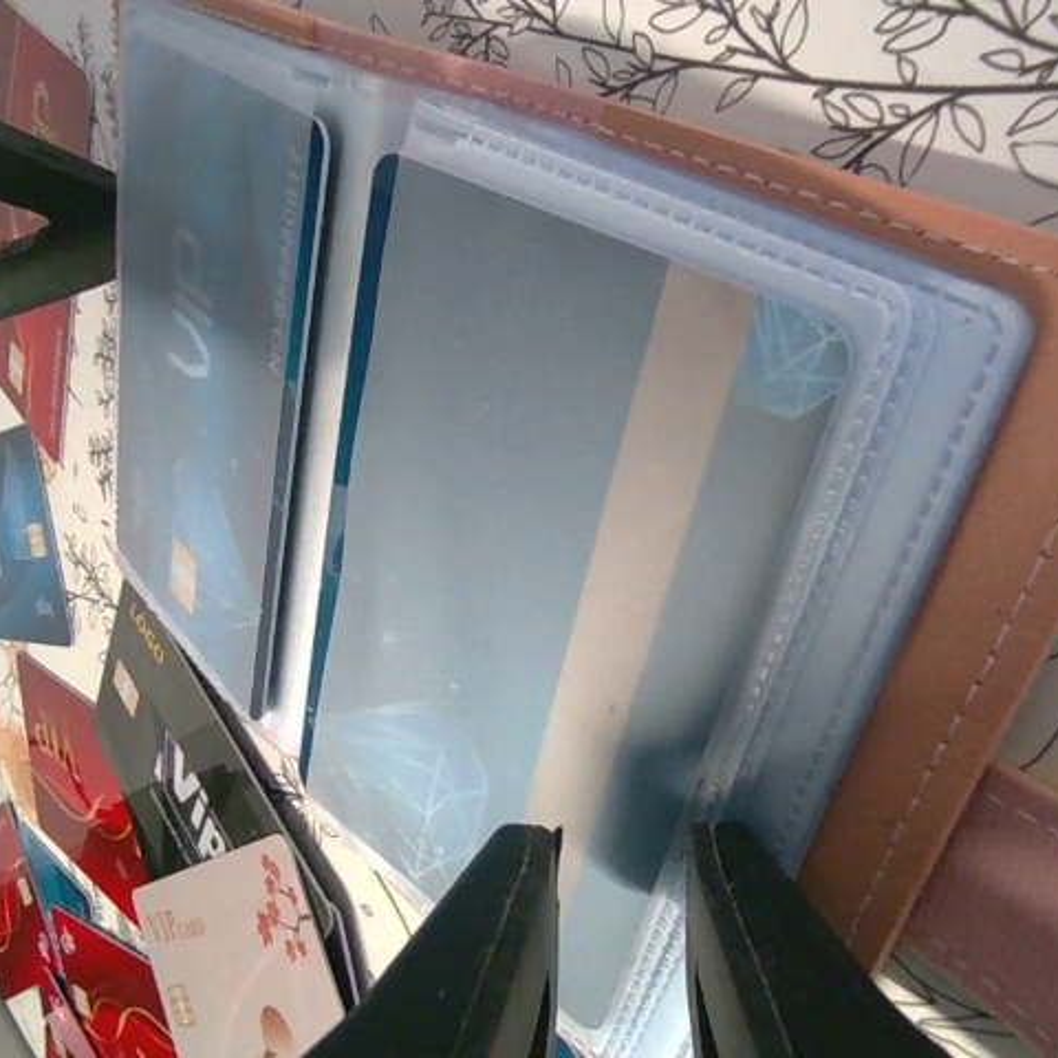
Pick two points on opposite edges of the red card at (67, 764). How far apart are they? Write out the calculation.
Physical span ~ 6.0 cm
Opposite edges: (40, 666), (104, 891)
Span in pixels = sqrt((104 - 40)**2 + (891 - 666)**2) = 234 px
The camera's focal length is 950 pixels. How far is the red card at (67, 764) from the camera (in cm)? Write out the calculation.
Depth = focal length * physical span / span in pixels = 950 * 6.0 / 234 = 24.4 cm
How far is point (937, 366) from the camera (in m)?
0.070
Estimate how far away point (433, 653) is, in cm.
11.0
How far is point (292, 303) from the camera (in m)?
0.114
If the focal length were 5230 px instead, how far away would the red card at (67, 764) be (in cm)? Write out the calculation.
Depth = focal length * physical span / span in pixels = 5230 * 6.0 / 234 = 134.1 cm
